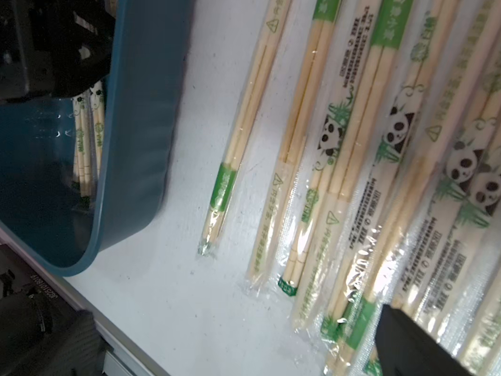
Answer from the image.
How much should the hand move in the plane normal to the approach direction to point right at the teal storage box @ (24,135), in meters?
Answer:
0.196 m left, then 0.030 m down
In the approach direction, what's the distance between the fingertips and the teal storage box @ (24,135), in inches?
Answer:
7.5 in
